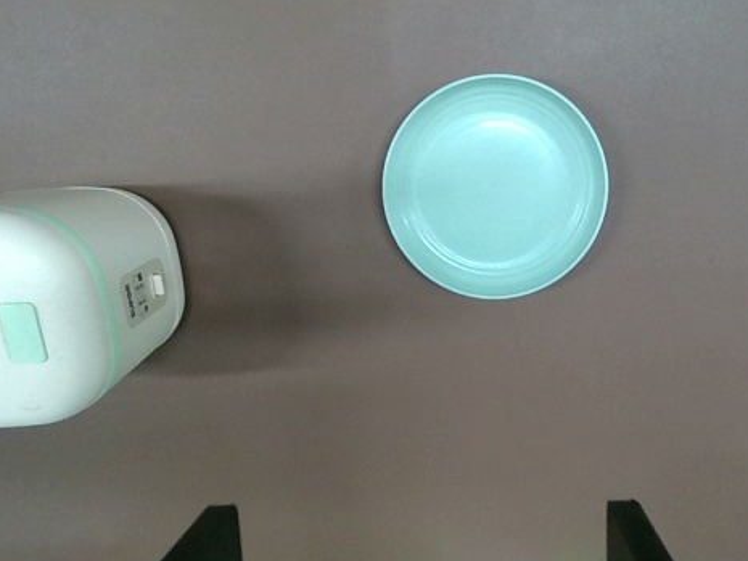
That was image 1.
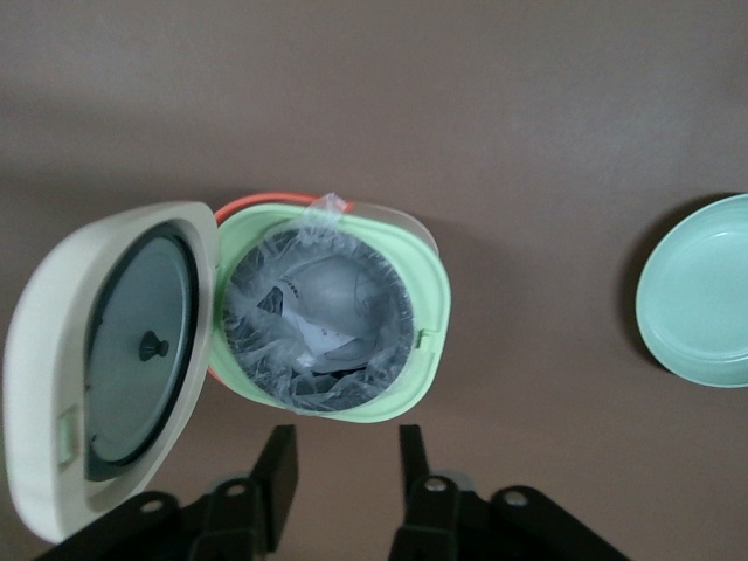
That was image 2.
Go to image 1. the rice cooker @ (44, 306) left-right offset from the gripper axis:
28cm left
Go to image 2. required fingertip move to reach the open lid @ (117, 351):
14cm left, 0cm up, 9cm forward
